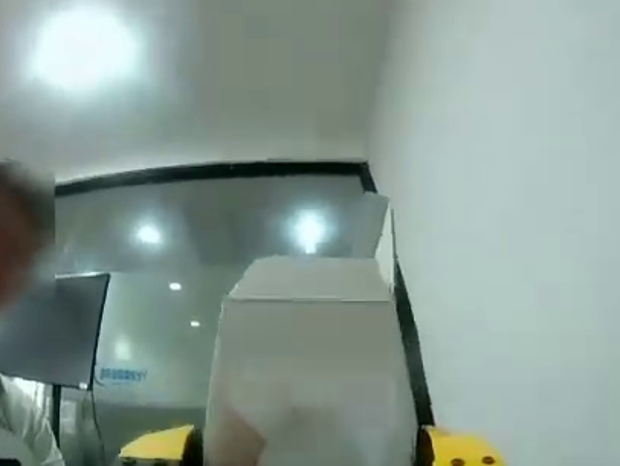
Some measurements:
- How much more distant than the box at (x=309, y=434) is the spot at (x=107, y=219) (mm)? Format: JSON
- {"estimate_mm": 1273}
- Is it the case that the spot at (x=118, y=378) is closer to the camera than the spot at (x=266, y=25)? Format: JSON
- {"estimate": true}
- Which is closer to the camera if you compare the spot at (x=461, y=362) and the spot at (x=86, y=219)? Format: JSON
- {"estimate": "spot at (x=461, y=362)"}
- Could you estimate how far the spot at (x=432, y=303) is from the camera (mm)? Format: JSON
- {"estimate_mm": 1013}
